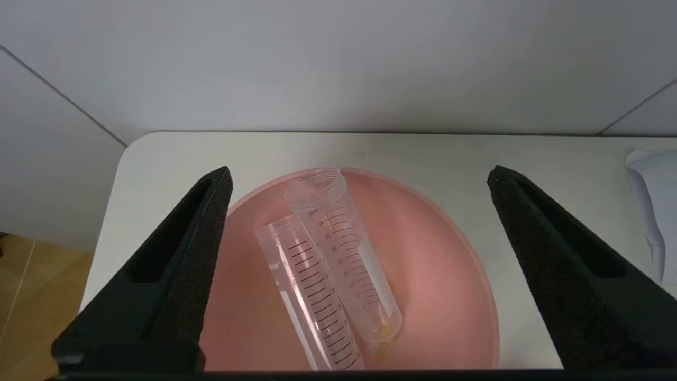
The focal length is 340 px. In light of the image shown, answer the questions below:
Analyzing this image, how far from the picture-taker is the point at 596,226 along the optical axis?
248 millimetres

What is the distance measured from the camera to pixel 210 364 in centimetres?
16.5

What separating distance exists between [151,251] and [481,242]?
222mm

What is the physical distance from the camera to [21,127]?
0.266 metres

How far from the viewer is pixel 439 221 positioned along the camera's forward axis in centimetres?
17.6

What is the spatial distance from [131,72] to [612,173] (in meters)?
0.351

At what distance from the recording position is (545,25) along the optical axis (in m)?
0.175

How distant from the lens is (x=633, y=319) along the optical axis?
0.065m

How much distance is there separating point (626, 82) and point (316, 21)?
0.203 meters

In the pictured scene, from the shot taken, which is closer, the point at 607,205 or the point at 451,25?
the point at 451,25

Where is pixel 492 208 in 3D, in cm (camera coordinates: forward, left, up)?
(25.4, -11.8, -1.6)

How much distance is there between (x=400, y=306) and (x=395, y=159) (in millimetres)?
111

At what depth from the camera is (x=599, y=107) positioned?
245 millimetres

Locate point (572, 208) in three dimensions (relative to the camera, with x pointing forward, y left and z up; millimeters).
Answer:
(253, -178, -16)

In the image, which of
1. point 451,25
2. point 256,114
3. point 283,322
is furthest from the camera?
point 256,114

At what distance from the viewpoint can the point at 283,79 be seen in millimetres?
215

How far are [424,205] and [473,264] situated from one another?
0.123 feet

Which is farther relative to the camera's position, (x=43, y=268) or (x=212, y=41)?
(x=43, y=268)

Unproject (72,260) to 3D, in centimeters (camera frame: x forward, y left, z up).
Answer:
(100.7, 78.2, -21.5)

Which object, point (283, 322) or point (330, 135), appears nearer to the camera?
point (283, 322)

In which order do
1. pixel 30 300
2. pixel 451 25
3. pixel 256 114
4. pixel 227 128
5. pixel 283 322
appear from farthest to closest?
pixel 30 300 > pixel 227 128 > pixel 256 114 > pixel 283 322 > pixel 451 25

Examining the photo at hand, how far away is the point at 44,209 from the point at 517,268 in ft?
1.939

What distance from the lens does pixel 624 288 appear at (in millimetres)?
72
